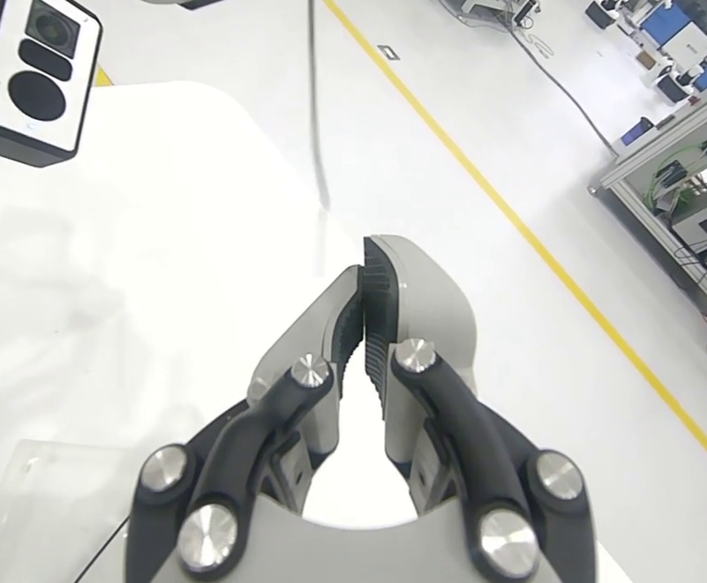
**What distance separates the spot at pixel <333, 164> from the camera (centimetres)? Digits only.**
155

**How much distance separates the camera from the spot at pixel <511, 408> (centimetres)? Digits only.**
143

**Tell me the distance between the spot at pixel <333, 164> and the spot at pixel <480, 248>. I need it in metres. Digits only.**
0.77

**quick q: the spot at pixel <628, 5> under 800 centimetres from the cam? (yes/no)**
yes

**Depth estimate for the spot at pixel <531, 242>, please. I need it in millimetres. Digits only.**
2021

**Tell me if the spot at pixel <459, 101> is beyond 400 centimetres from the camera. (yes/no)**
no

